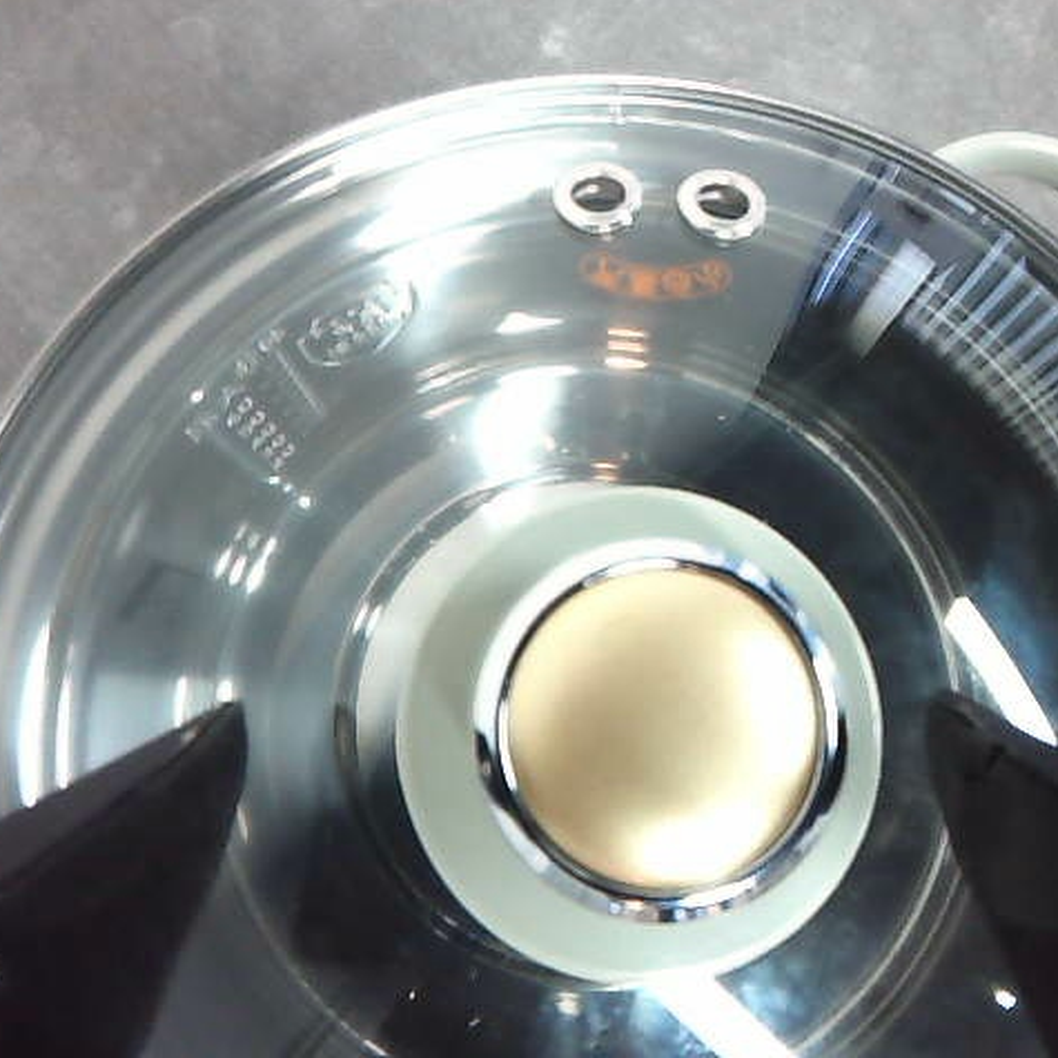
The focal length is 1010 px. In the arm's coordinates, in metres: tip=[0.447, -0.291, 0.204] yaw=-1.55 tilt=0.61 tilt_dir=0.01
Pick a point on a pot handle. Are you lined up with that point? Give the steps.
Pot handle: at (1050, 161)
Where the gripper would land if lowered straight down: (588, 729)
Gap right in the image: about 0.103 m
Gap up in the image: about 0.126 m
Image right, in the arm's axes = (cos(yaw), sin(yaw)) = (cos(-1.55), sin(-1.55)) = (0.021, -1.000)
Image up, in the arm's axes = (-sin(yaw), cos(yaw)) = (1.000, 0.021)
Move = gap right * image right + gap up * image up = 0.103 * (0.021, -1.000) + 0.126 * (1.000, 0.021) = (0.128, -0.100) m
New position = tip + move = (0.447, -0.291) + (0.128, -0.100) = (0.575, -0.391) m
Length of the move = sqrt(0.128^2 + (-0.100)^2) = 0.162 m
Lined up (within 0.02 m)? 0.162 >= 0.02, so no
